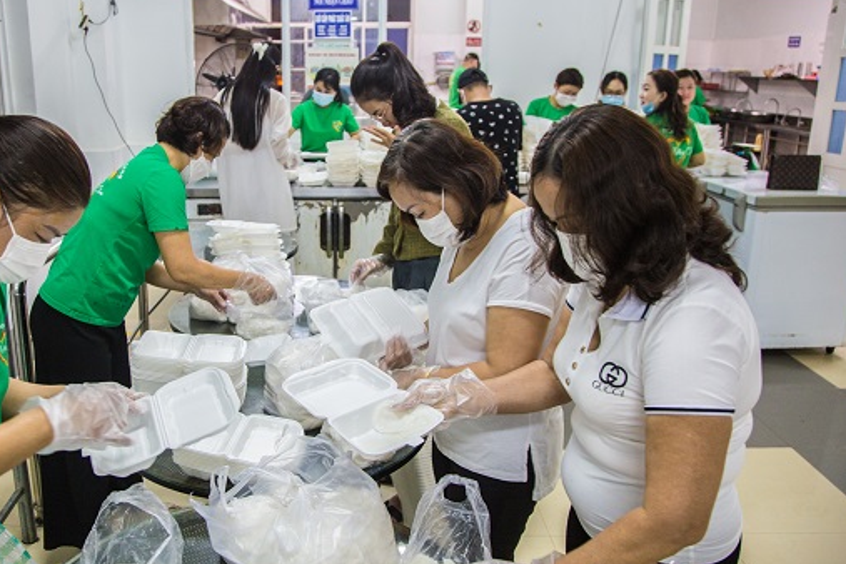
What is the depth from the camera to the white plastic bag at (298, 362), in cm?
172.9
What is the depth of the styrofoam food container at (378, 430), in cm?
145.5
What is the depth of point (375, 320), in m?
1.908
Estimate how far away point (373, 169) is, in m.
4.344
